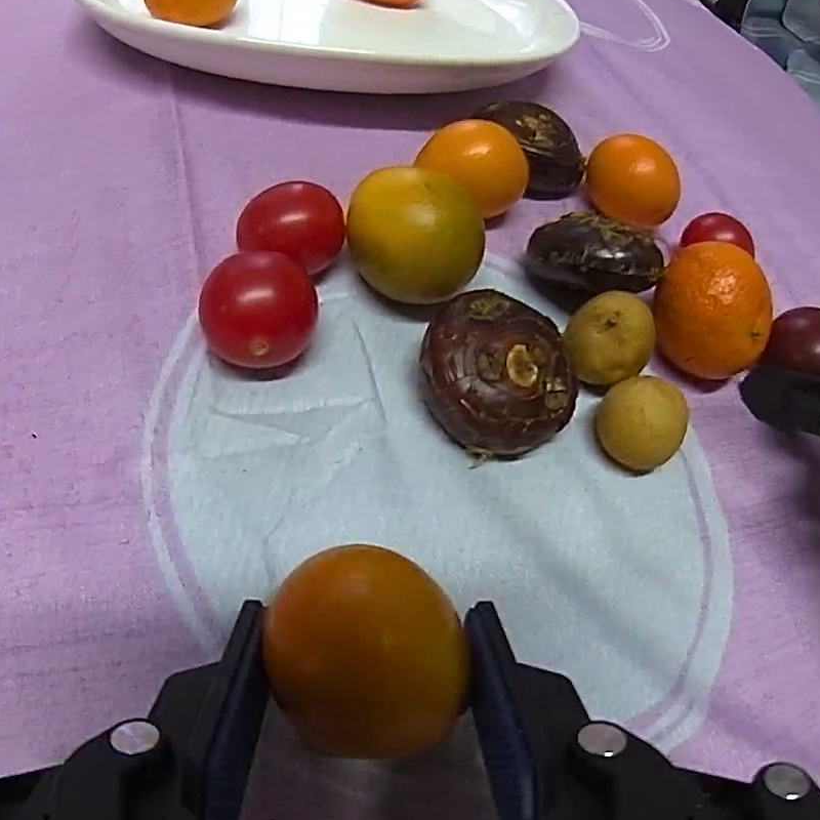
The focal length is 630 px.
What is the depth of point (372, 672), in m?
0.095
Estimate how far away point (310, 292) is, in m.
0.149
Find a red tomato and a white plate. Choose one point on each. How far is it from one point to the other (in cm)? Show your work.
Red tomato: pixel (258, 301), depth ≈ 14.1 cm
White plate: pixel (486, 24), depth ≈ 27.6 cm
Difference across the image ≈ 22.1 cm
Depth difference = 27.6 - 14.1 = 13.5 cm
Total distance = sqrt(difference across the image^2 + depth difference^2) = sqrt(22.1^2 + 13.5^2) = 25.9 cm
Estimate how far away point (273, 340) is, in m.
0.145
